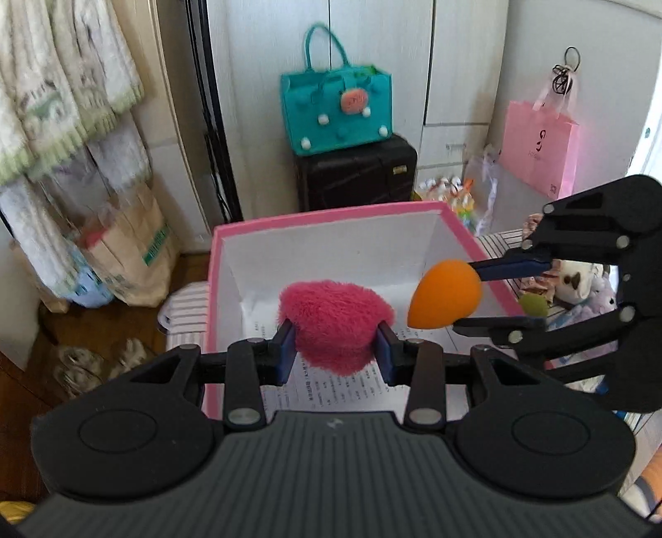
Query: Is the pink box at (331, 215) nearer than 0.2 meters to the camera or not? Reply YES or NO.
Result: NO
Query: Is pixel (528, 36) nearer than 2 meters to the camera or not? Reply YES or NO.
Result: YES
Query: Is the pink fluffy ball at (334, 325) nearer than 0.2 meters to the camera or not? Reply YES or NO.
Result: YES
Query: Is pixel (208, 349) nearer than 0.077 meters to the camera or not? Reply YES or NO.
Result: NO
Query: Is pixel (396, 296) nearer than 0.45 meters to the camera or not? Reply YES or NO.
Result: YES
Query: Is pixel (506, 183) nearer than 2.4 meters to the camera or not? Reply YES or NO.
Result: YES
